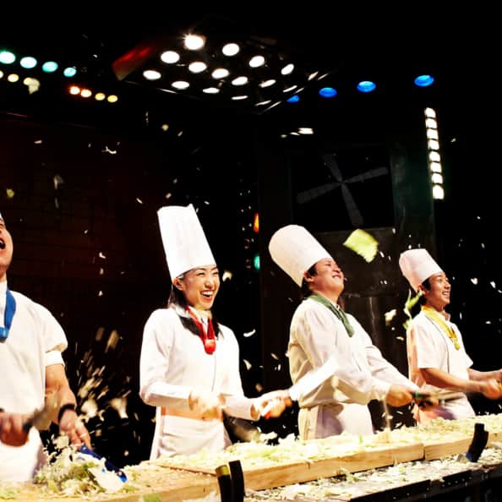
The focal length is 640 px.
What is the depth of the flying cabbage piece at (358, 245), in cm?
540.6
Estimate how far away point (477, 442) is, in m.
2.297
